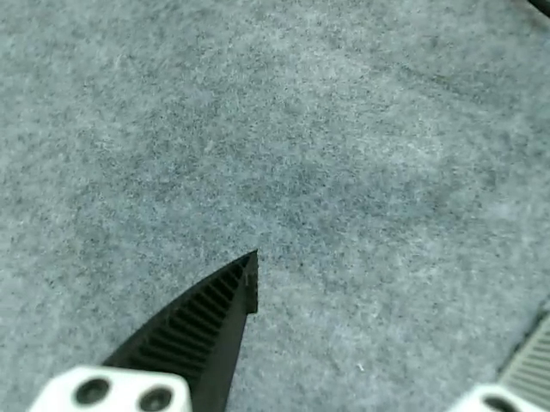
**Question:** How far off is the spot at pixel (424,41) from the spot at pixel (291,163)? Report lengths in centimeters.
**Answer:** 7.5 centimeters

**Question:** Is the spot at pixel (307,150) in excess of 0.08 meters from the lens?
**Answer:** yes

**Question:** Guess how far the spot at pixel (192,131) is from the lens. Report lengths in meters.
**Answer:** 0.174 meters

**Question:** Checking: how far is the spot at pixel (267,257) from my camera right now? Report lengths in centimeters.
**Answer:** 15.9 centimeters

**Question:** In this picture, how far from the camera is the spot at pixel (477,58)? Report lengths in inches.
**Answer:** 6.2 inches

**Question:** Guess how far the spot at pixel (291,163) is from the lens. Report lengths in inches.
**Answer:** 6.4 inches

